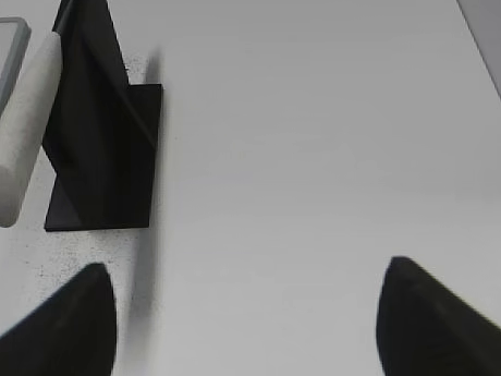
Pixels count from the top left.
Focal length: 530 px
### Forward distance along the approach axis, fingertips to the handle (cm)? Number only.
14.7

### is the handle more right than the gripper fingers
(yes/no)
no

